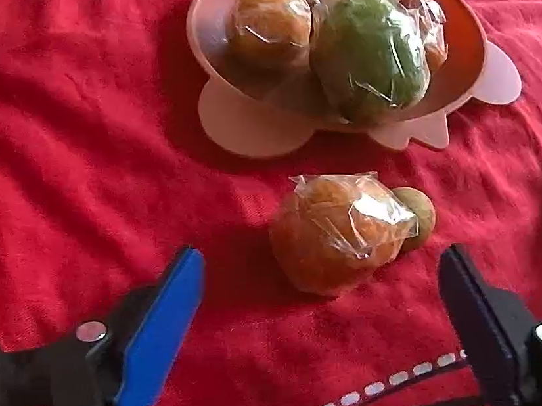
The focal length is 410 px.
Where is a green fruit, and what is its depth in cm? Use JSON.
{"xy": [368, 51], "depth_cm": 14.4}
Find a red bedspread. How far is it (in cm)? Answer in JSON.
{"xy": [7, 161], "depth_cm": 13.1}
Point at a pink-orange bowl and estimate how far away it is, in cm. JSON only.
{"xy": [251, 110], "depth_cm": 15.4}
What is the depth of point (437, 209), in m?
0.160
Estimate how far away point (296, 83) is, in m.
0.175
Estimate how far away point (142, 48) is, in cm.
17.6
